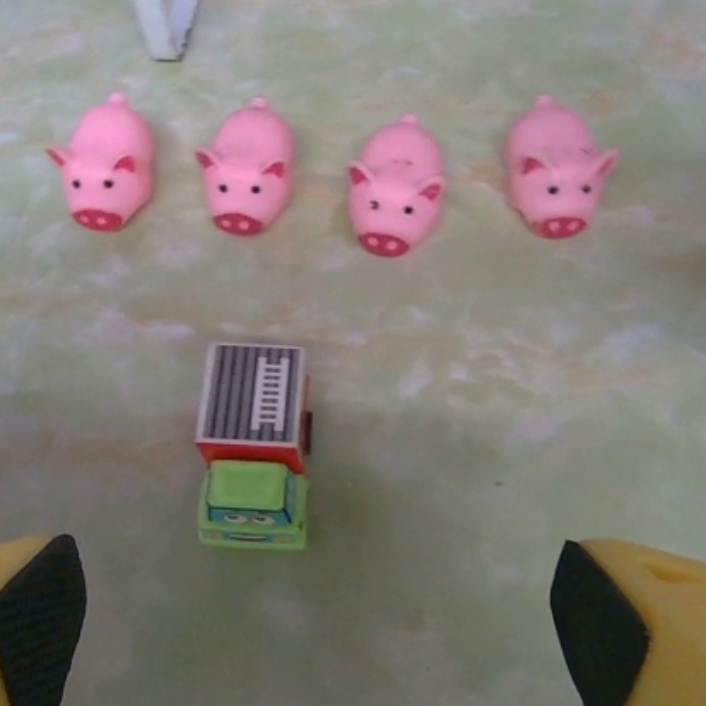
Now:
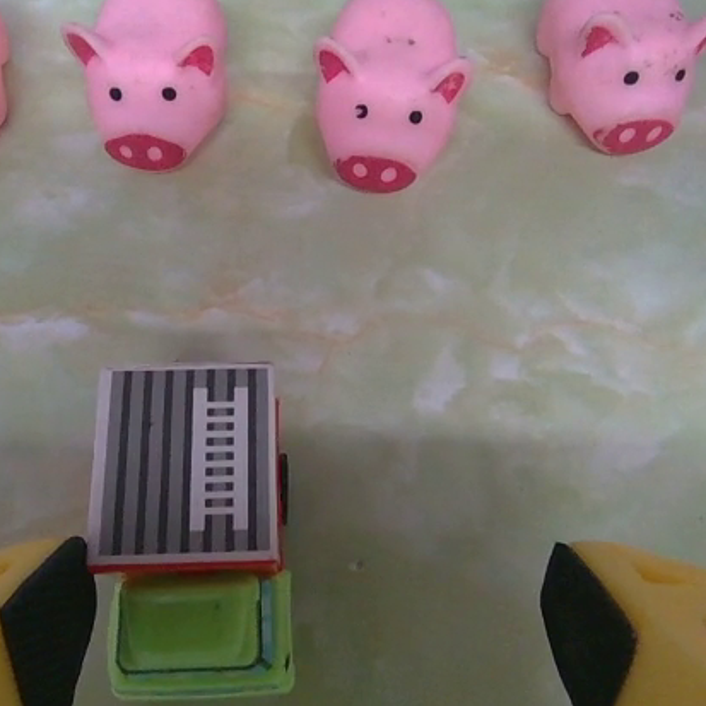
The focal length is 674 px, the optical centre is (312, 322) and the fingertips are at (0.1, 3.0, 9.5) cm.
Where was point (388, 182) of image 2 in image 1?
[392, 250]
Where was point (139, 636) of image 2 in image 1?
[218, 487]
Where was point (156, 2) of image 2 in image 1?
[251, 133]
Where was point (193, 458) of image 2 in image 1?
[256, 392]
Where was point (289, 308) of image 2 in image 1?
[322, 327]
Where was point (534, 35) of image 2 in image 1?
[503, 155]
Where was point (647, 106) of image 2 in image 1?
[565, 208]
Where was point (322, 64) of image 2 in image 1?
[351, 174]
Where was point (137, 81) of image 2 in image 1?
[237, 181]
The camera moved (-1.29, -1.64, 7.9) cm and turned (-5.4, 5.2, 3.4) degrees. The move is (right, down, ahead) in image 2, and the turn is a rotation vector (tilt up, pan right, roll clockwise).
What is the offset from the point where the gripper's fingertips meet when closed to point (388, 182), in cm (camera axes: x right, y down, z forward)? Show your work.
Match in image 1: (392, 250)
Lens distortion: small
Corrected for the turn = (392, 250) rotated by (5.4, -5.2, -3.4) degrees = (325, 183)
Disparity in x = 325 - 388 = -63 px
Pixels from centre = 325 - 312 = 13 px
Depth = (focal length * move right - pixels from centre * move ahead) / disparity = (674 * (-1.29) - 13 * 7.9) / (-63) = (-869.46 - 102.7) / (-63) = -972.16 / (-63) = 15.4 cm
Right of the camera = (x - centre x) * depth / focal length = (388 - 312) * 15.4 / 674 = 1.7 cm
Down from the camera = (y - centre y) * depth / focal length = (182 - 322) * 15.4 / 674 = -3.2 cm
Offset = (right, down, depth) - fingertips = (1.7, -3.2, 15.4) - (0.1, 3.0, 9.5) = (1.6, -6.2, 5.9) cm
Would closing now pinch that exact spot? no
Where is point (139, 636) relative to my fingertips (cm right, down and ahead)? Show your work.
Match in image 1: (218, 487)
Lens distortion: small
Corrected for the turn = (218, 487) rotated by (5.4, -5.2, -3.4) degrees = (165, 430)
Disparity in y = 430 - 636 = -206 px
Pixels from centre = 430 - 322 = 108 px
Depth = (focal length * move down - pixels from centre * move ahead) / disparity = (674 * (-1.64) - 108 * 7.9) / (-206) = (-1105.36 - 853.2) / (-206) = -1958.56 / (-206) = 9.5 cm
Right of the camera = (x - centre x) * depth / focal length = (139 - 312) * 9.5 / 674 = -2.4 cm
Down from the camera = (y - centre y) * depth / focal length = (636 - 322) * 9.5 / 674 = 4.4 cm
Offset = (right, down, depth) - fingertips = (-2.4, 4.4, 9.5) - (0.1, 3.0, 9.5) = (-2.5, 1.4, 0.0) cm
Would closing now pinch that exact spot? maybe
